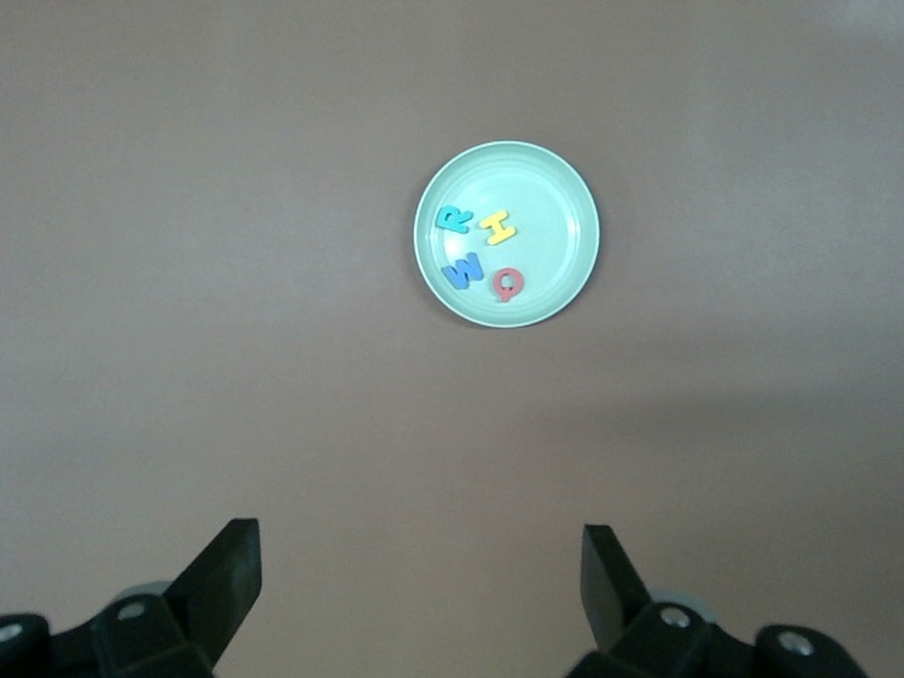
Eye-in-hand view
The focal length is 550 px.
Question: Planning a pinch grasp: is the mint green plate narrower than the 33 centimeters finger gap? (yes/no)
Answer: yes

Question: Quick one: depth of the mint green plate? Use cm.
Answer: ~60.4 centimeters

